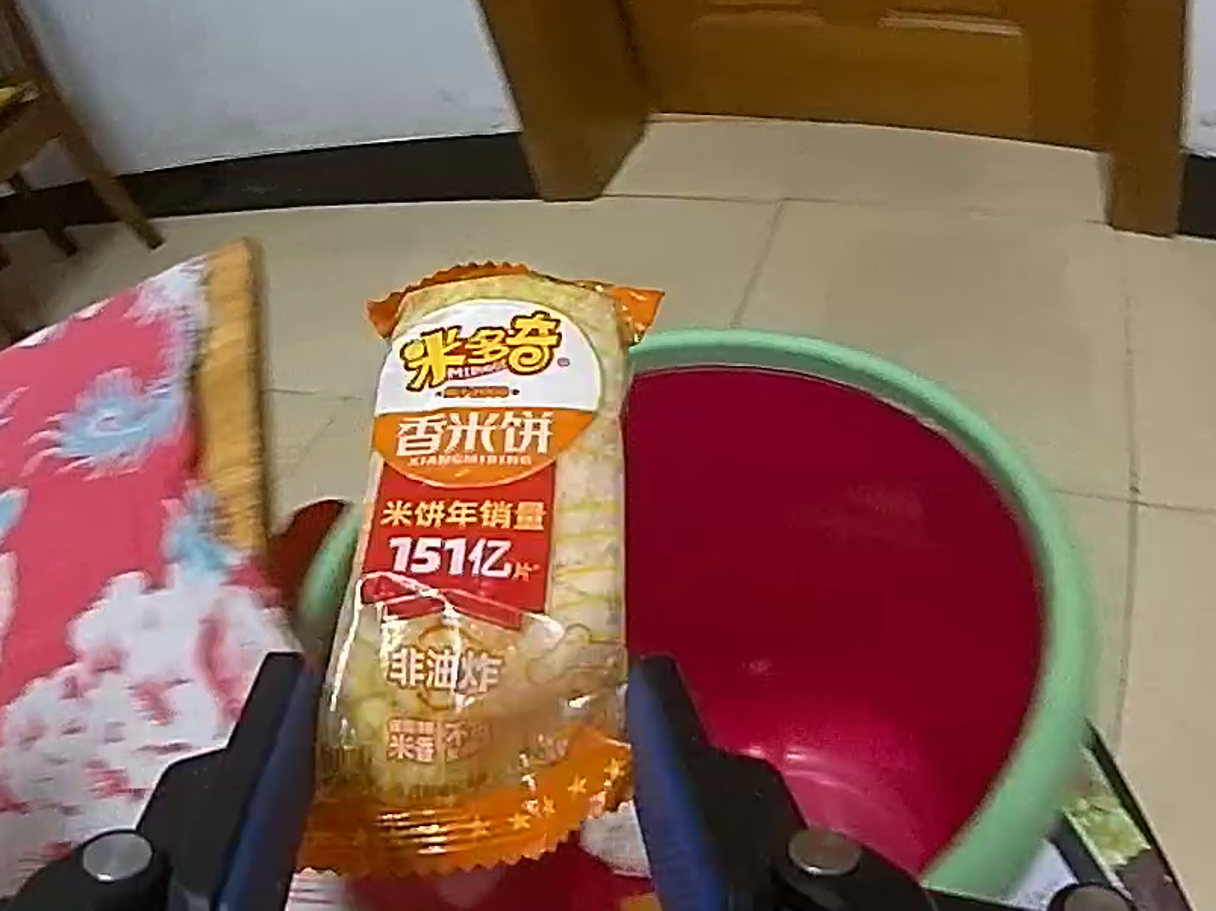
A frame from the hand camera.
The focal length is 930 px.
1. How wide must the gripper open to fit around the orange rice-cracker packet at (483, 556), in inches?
roughly 1.4 in
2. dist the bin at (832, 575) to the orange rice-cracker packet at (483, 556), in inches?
It's about 11.1 in.
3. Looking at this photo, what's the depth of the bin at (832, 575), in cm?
Roughly 36.4 cm from the viewpoint.
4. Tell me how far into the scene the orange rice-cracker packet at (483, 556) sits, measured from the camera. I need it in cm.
Maybe 12.5 cm.
